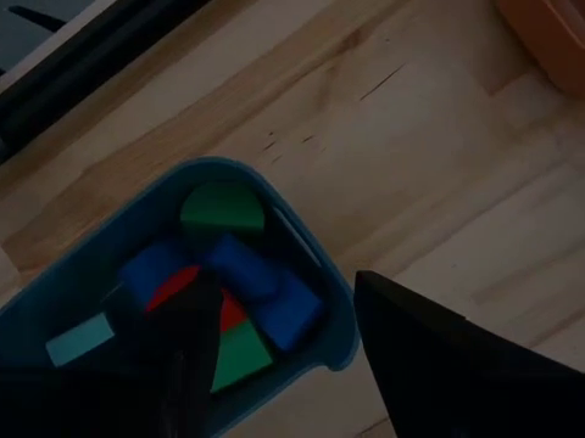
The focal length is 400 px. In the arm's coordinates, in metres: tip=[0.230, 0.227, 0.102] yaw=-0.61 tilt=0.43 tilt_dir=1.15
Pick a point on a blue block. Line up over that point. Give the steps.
Blue block: pixel (284, 316)
Going straight down, the gripper lands at: (294, 274)
Gap right in the image ≈ -0.004 m
Gap up in the image ≈ -0.019 m
Image right, in the arm's axes = (cos(yaw), sin(yaw)) = (cos(-0.61), sin(-0.61)) = (0.820, -0.573)
Image up, in the arm's axes = (-sin(yaw), cos(yaw)) = (0.573, 0.820)
Move = gap right × image right + gap up × image up = -0.004 × (0.820, -0.573) + (-0.019) × (0.573, 0.820) = (-0.014, -0.013) m
Target = tip + move = (0.230, 0.227) + (-0.014, -0.013) = (0.216, 0.214) m
Length of the move = √((-0.014)² + (-0.013)²) = 0.019 m
Already lined up (within 0.02 m)? 0.019 < 0.02, so yes
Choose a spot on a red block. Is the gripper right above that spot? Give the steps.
Red block: pixel (233, 314)
Going straight down, the gripper lands at: (294, 274)
Gap right in the image ≈ -0.028 m
Gap up in the image ≈ -0.017 m
Image right, in the arm's axes = (cos(yaw), sin(yaw)) = (cos(-0.61), sin(-0.61)) = (0.820, -0.573)
Image up, in the arm's axes = (-sin(yaw), cos(yaw)) = (0.573, 0.820)
Move = gap right × image right + gap up × image up = -0.028 × (0.820, -0.573) + (-0.017) × (0.573, 0.820) = (-0.033, 0.002) m
Target = tip + move = (0.230, 0.227) + (-0.033, 0.002) = (0.197, 0.229) m
Length of the move = √((-0.033)² + 0.002²) = 0.033 m
Lined up (within 0.02 m)? 0.033 ≥ 0.02, so no
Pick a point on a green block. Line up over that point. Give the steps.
Green block: pixel (222, 206)
Going straight down, the gripper lands at: (294, 274)
Gap right in the image ≈ -0.032 m
Gap up in the image ≈ 0.032 m
Image right, in the arm's axes = (cos(yaw), sin(yaw)) = (cos(-0.61), sin(-0.61)) = (0.820, -0.573)
Image up, in the arm's axes = (-sin(yaw), cos(yaw)) = (0.573, 0.820)
Move = gap right × image right + gap up × image up = -0.032 × (0.820, -0.573) + 0.032 × (0.573, 0.820) = (-0.008, 0.045) m
Target = tip + move = (0.230, 0.227) + (-0.008, 0.045) = (0.222, 0.272) m
Length of the move = √((-0.008)² + 0.045²) = 0.046 m
Already lined up (within 0.02 m)? 0.046 ≥ 0.02, so no
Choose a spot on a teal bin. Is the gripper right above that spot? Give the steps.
Teal bin: pixel (59, 299)
Going straight down, the gripper lands at: (294, 274)
Gap right in the image ≈ -0.113 m
Gap up in the image ≈ -0.012 m
Image right, in the arm's axes = (cos(yaw), sin(yaw)) = (cos(-0.61), sin(-0.61)) = (0.820, -0.573)
Image up, in the arm's axes = (-sin(yaw), cos(yaw)) = (0.573, 0.820)
Move = gap right × image right + gap up × image up = -0.113 × (0.820, -0.573) + (-0.012) × (0.573, 0.820) = (-0.100, 0.055) m
Target = tip + move = (0.230, 0.227) + (-0.100, 0.055) = (0.130, 0.282) m
Length of the move = √((-0.100)² + 0.055²) = 0.114 m
Lined up (within 0.02 m)? 0.114 ≥ 0.02, so no
